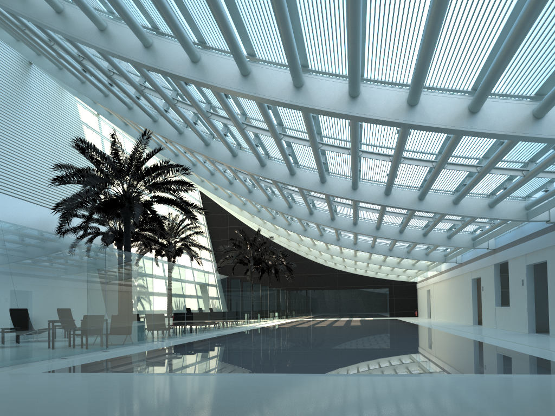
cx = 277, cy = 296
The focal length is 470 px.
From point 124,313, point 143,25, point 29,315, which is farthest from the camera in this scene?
point 124,313

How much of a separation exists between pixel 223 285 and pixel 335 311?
2203cm

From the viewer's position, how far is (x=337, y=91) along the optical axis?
7857 millimetres

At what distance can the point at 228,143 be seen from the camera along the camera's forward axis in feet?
44.3

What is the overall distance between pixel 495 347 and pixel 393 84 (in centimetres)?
660

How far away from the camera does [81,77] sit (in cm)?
1515

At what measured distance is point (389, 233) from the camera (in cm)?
1963

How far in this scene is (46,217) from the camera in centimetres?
2090

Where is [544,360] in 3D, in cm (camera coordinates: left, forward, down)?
(-473, 838, 115)

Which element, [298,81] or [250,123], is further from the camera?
[250,123]

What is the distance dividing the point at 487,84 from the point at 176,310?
12549mm

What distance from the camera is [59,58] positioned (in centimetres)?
1401

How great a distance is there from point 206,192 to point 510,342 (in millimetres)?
25628

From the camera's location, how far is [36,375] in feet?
23.8

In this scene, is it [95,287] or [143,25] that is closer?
[143,25]

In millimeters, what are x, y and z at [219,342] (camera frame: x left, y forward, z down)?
(1803, 14623, 1447)

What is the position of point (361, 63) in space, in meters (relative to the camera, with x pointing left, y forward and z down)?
(-1.32, 7.46, -3.67)

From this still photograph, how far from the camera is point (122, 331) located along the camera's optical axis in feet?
42.1

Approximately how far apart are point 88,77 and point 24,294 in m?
8.24

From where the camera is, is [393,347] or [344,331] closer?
[393,347]

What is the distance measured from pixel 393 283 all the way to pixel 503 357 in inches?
1399

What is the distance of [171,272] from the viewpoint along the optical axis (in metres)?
16.4

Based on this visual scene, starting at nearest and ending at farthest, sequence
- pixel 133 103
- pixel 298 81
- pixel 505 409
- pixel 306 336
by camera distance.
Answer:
pixel 505 409, pixel 298 81, pixel 133 103, pixel 306 336
